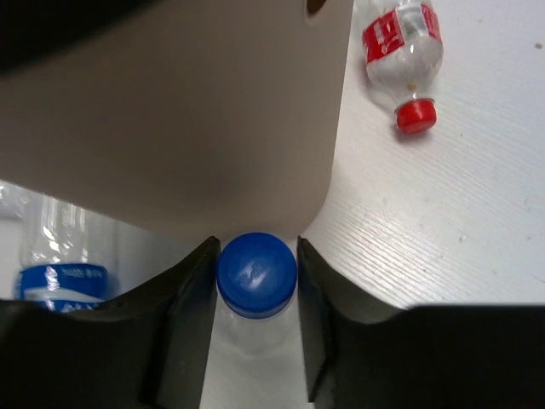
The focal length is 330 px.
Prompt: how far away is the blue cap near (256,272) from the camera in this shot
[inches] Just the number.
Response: 5.0

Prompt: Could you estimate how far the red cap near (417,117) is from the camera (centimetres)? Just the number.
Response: 26.7

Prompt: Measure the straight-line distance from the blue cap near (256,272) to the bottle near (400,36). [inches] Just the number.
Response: 9.4

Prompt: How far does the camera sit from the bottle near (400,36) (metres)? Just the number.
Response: 0.264

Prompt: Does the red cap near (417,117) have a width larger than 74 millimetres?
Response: no

